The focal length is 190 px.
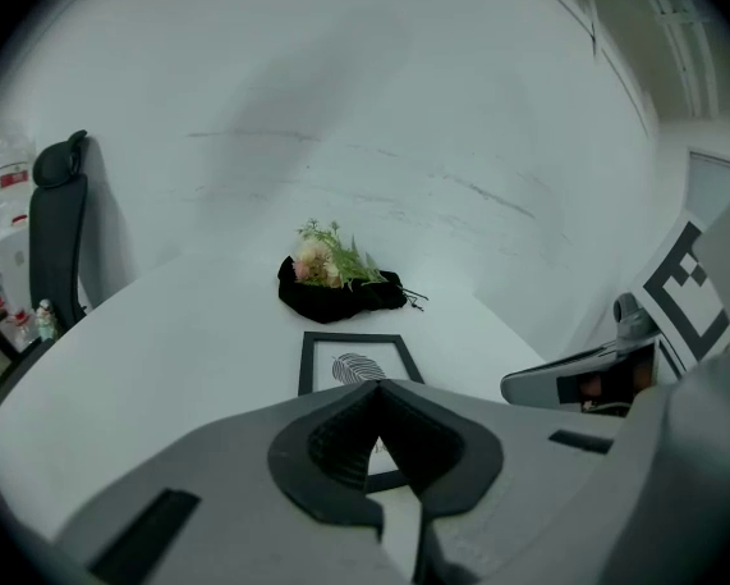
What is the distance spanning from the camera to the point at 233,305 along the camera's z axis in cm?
30.5

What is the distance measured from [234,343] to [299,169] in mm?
378

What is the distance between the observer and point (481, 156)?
399mm

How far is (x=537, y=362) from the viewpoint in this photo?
323mm

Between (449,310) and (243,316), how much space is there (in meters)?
0.451

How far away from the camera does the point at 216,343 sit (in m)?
0.228

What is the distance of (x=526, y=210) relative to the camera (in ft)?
1.570

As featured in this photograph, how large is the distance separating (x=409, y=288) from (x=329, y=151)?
39.6 centimetres

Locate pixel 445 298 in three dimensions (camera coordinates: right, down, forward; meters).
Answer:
(0.228, 0.019, 0.520)

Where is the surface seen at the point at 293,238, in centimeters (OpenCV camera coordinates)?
(-17.7, -13.2, 45.2)

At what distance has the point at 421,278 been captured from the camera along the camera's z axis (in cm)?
54.9

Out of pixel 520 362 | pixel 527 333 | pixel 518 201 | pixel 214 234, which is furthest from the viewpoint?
pixel 527 333

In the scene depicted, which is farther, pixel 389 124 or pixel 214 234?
pixel 214 234

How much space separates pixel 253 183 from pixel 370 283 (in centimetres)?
35.8

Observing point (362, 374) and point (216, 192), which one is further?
point (216, 192)

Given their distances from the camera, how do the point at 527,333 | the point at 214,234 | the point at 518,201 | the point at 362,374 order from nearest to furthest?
the point at 362,374, the point at 214,234, the point at 518,201, the point at 527,333

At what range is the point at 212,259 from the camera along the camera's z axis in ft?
1.387

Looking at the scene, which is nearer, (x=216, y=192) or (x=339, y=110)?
(x=339, y=110)

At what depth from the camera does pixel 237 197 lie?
0.386 m

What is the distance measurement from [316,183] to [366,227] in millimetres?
157

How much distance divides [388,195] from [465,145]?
0.829 ft

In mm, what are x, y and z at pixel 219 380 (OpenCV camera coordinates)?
(-170, 103, 186)

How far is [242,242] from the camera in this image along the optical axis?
17.11 inches
